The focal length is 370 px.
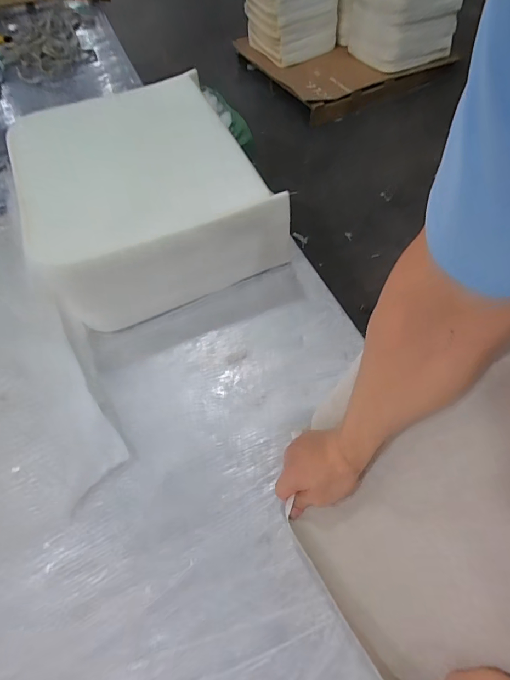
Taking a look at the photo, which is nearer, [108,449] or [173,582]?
[173,582]

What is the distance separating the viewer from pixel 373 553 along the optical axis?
0.444 meters

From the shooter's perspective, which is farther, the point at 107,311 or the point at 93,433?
the point at 107,311

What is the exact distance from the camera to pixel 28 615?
47.1cm

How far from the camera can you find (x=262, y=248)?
70.0 cm

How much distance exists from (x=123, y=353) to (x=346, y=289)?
43.31 inches

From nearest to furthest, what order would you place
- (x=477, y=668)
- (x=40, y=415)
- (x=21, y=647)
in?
(x=477, y=668) < (x=21, y=647) < (x=40, y=415)

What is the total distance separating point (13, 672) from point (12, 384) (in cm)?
39.8

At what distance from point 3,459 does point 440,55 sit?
2734 mm

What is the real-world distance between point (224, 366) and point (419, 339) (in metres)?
0.389

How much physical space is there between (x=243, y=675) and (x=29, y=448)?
1.430 ft

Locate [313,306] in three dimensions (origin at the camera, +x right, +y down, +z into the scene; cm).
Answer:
(11.1, -6.4, 70.4)

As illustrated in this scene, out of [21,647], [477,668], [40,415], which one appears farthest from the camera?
[40,415]

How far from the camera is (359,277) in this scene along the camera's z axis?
1.558m

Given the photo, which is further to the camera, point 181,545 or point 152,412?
point 152,412

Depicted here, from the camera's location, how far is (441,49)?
2.067m

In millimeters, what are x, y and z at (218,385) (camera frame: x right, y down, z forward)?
(-61, 76, 620)

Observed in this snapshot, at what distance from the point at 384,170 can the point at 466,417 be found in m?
1.713

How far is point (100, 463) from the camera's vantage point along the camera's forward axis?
1.815ft

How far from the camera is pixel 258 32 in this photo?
2.178 m

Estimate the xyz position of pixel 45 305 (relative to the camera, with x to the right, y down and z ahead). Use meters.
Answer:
(-0.367, -0.060, 0.657)

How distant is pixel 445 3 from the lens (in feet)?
6.237

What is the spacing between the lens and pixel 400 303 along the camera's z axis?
11.67 inches
